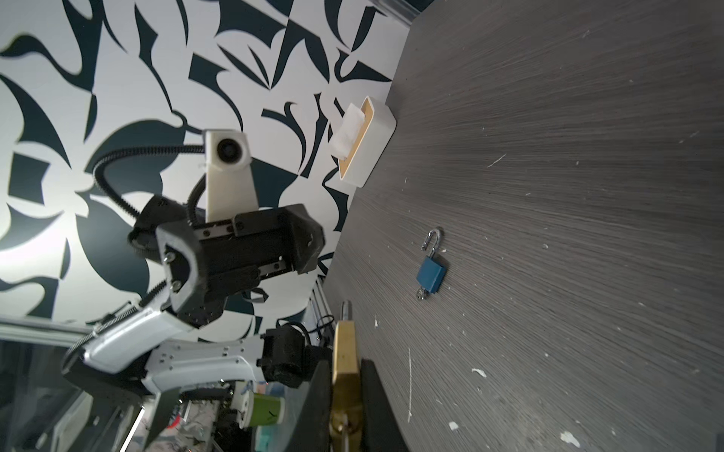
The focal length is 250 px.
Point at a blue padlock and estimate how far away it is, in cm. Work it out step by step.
Location: (431, 274)
Endpoints: (428, 294), (437, 228)
Size in the image = sqrt((437 - 428)**2 + (294 - 228)**2) = 67 px
Real size ~ 8.6 cm
Distance from the camera = focal length * real size / size in the image = 250 * 8.6 / 67 = 32.1 cm
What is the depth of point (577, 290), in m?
0.192
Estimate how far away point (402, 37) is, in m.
0.711
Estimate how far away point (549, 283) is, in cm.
21.1
